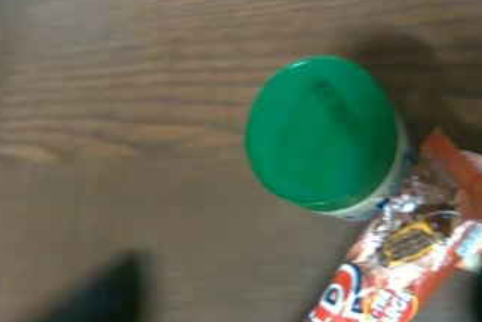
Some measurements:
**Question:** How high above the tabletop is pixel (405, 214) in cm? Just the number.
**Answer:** 3.4

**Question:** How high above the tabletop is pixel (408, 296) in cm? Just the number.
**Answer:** 2.9

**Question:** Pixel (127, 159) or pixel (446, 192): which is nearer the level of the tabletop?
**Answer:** pixel (127, 159)

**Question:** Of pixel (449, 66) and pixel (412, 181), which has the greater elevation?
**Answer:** pixel (412, 181)

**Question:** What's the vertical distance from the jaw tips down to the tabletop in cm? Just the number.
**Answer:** 17.9

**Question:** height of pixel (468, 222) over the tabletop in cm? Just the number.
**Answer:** 3.7

